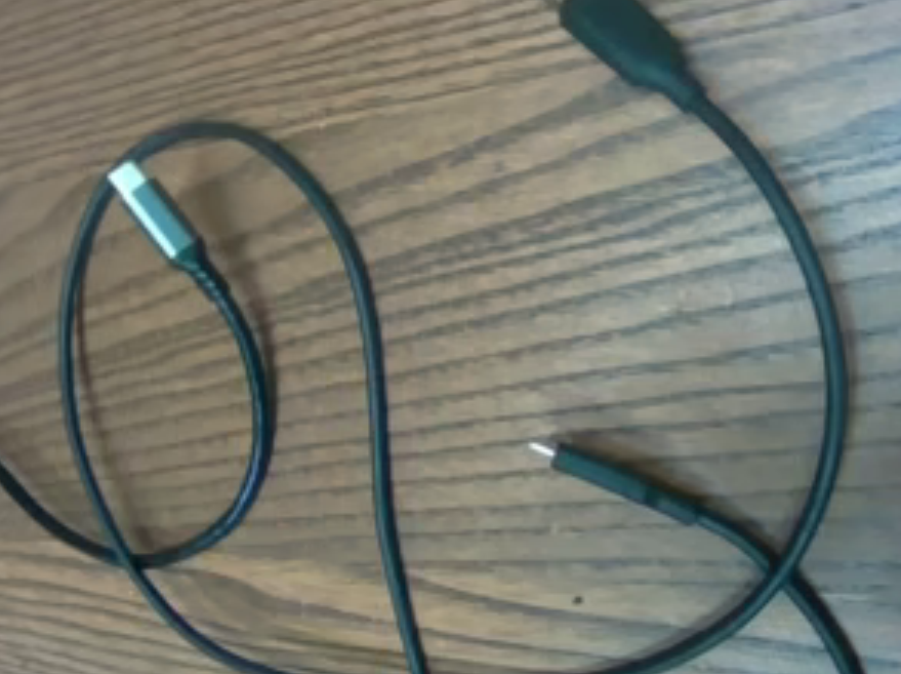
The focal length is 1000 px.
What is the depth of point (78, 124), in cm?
31.6
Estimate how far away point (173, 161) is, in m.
0.30
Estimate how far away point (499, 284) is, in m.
0.25
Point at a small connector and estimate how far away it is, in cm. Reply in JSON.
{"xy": [149, 204], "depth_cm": 29.0}
